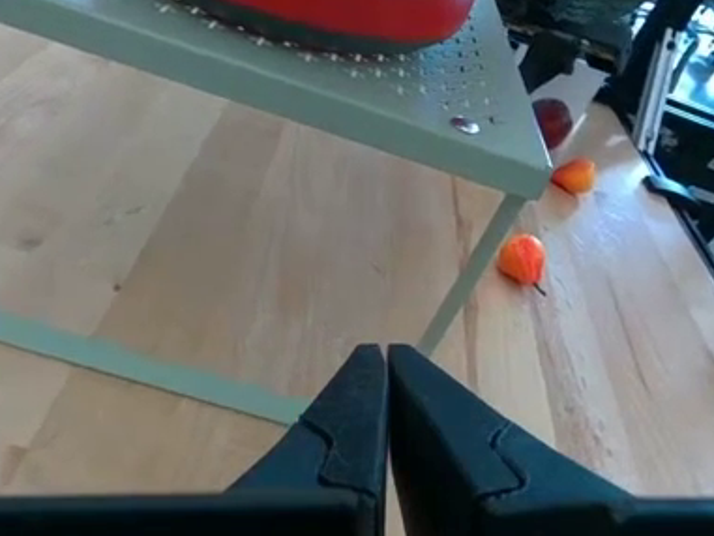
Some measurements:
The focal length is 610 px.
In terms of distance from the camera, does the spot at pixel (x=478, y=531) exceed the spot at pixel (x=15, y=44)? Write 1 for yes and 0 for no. 0
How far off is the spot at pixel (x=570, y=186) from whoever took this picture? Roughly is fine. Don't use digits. Fifty-four centimetres
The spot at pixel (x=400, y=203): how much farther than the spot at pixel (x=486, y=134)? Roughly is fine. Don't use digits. Twenty-five centimetres
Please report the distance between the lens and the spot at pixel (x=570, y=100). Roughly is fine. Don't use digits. Sixty-four centimetres
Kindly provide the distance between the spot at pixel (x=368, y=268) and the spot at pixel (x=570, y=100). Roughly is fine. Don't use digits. Thirty-eight centimetres
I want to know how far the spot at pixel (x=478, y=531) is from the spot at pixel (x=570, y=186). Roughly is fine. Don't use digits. Fifty-two centimetres
